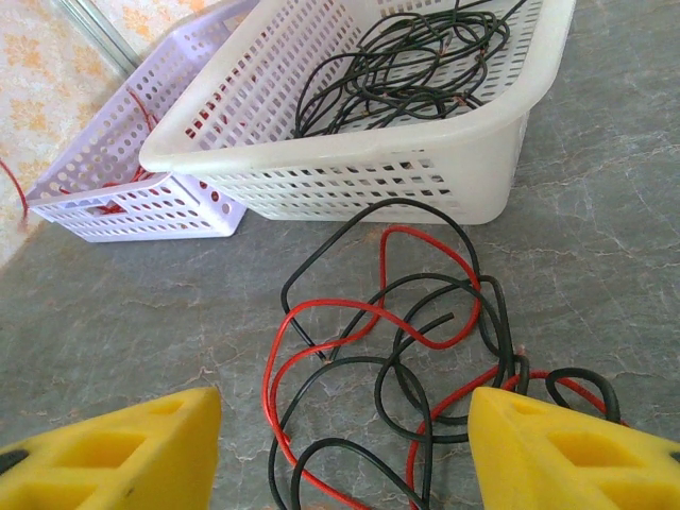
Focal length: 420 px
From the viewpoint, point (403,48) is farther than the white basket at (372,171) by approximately 7.0 in.
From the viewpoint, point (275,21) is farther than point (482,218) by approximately 5.3 in.
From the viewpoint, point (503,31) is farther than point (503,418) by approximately 10.9 in.
